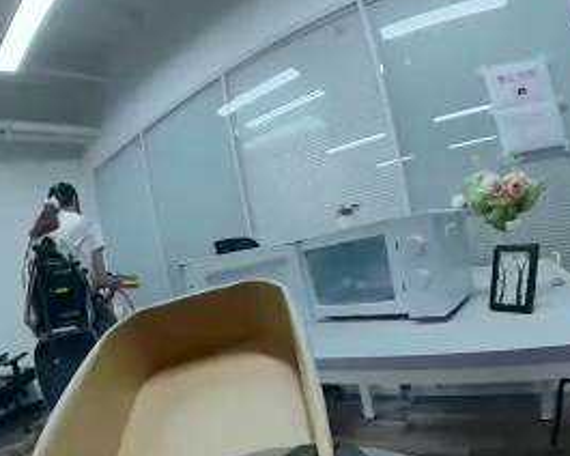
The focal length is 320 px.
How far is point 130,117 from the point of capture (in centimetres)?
305.3

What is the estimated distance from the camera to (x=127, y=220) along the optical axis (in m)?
3.162

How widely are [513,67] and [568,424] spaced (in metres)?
1.698

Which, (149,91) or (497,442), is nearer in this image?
(497,442)

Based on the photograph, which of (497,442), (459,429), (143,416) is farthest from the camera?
(459,429)

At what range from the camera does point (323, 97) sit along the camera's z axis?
193.3 cm

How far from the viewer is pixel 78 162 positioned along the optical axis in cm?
356.1

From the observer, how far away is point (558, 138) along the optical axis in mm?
1229

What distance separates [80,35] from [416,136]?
3.203m

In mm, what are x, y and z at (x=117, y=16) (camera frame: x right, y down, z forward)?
(-1566, -1991, 2726)

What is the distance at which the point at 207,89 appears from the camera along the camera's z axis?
97.32 inches

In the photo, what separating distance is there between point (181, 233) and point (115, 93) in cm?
178.2

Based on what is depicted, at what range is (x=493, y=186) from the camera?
2.307 feet

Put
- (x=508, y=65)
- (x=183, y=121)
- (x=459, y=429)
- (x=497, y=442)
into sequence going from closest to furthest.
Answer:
(x=497, y=442) → (x=459, y=429) → (x=508, y=65) → (x=183, y=121)

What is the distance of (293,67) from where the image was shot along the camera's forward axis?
2047 mm

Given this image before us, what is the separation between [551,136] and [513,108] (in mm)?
230

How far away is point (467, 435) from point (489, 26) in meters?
2.009

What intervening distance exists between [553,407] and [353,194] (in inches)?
58.64

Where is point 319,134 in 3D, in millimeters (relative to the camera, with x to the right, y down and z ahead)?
(198, -565, 1952)

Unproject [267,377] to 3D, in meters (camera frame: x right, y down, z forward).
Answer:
(-0.010, 0.077, 0.157)

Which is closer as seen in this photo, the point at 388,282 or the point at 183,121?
the point at 388,282

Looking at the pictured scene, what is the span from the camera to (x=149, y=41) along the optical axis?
2865 mm

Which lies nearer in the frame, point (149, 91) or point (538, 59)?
point (538, 59)
